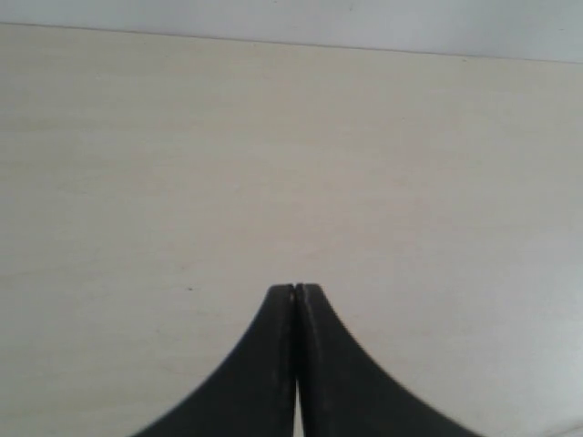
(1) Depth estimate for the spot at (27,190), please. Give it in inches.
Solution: 11.3 inches
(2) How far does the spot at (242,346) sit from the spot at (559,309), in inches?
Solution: 13.8 inches
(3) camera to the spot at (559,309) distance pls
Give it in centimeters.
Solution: 35.2 centimeters
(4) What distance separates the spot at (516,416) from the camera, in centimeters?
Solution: 29.7 centimeters
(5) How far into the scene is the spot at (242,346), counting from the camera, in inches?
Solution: 3.3 inches
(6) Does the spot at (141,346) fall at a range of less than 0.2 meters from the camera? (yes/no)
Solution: no
